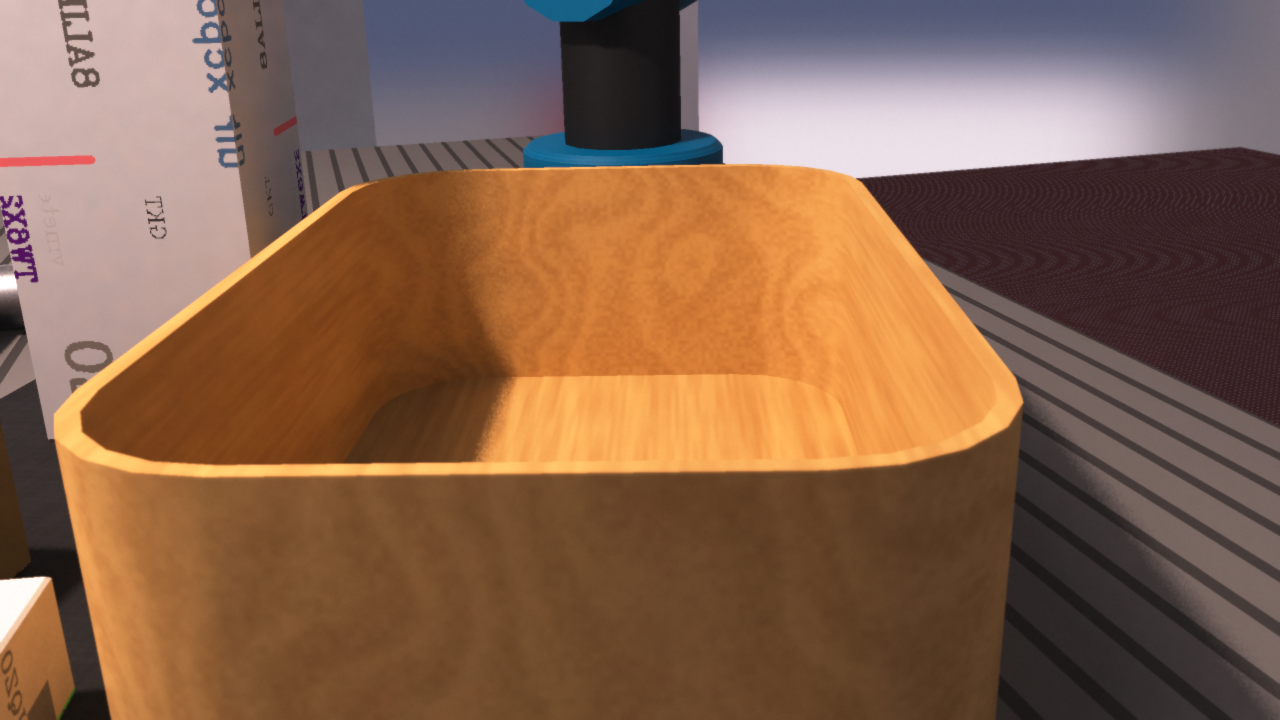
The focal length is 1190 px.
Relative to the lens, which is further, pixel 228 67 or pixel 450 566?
pixel 228 67

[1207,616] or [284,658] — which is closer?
[284,658]

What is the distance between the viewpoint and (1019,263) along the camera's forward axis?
3835 mm

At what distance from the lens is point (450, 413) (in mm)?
382

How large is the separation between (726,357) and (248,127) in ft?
0.561

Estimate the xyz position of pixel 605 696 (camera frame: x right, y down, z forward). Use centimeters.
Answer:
(-0.5, 5.0, 17.7)

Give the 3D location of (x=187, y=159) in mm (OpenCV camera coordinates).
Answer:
(-133, -59, 348)

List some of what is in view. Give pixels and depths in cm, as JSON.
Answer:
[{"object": "bin", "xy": [556, 551], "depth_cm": 16.9}]

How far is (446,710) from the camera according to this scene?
178 millimetres

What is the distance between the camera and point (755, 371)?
0.408 m

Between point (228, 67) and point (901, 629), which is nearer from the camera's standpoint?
point (901, 629)

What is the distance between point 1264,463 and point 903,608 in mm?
218

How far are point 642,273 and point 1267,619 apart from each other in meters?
0.212

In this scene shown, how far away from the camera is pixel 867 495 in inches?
6.52

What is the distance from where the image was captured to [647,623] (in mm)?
172

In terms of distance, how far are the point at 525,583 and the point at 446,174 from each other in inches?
9.49

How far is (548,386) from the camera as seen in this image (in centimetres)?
40.3

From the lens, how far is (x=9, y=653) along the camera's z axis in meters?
0.216
